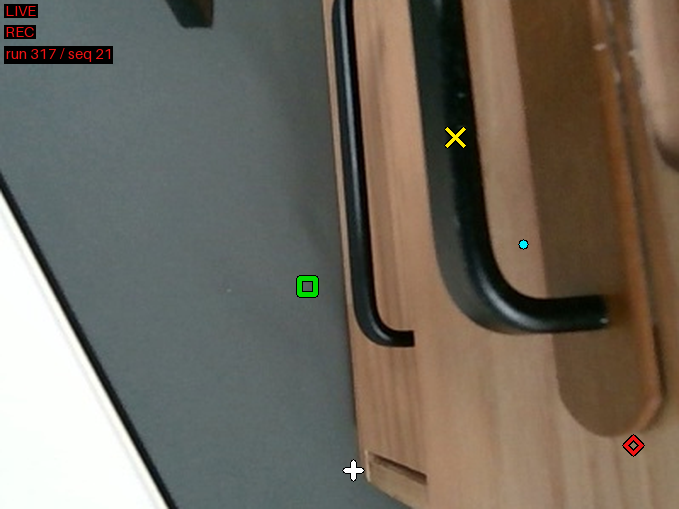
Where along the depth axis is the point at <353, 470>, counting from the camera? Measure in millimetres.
~393 mm.
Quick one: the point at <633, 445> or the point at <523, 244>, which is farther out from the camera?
The point at <523, 244>.
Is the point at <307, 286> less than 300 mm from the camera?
Nope.
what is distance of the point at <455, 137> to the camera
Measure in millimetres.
~133 mm.
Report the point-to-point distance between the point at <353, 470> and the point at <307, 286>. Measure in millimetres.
~113 mm.
